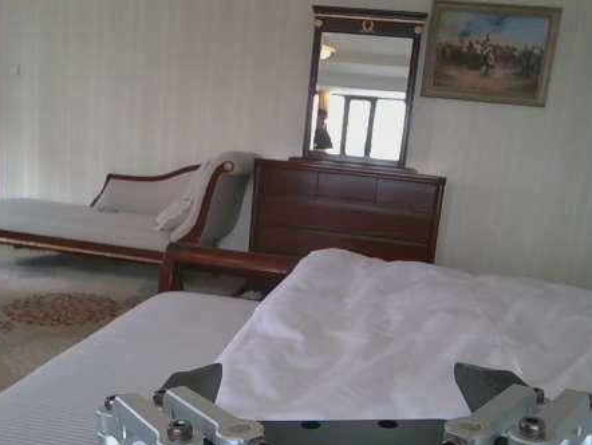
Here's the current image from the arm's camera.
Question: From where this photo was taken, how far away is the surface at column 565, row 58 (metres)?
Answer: 3.40m

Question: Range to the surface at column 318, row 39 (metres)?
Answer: 3.55m

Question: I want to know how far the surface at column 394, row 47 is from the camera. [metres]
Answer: 3.50m

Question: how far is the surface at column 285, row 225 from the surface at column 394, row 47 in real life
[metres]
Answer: 1.38m

